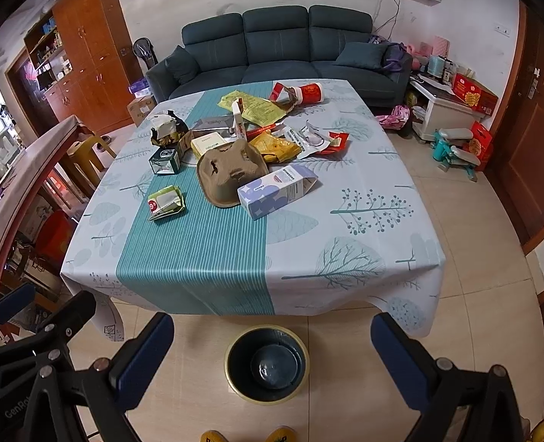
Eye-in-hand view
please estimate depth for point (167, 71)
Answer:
roughly 149.8 cm
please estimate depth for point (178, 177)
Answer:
roughly 40.1 cm
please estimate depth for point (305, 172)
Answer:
roughly 32.7 cm
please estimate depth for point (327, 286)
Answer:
roughly 28.7 cm
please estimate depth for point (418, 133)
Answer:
roughly 148.8 cm
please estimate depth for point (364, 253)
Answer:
roughly 27.1 cm
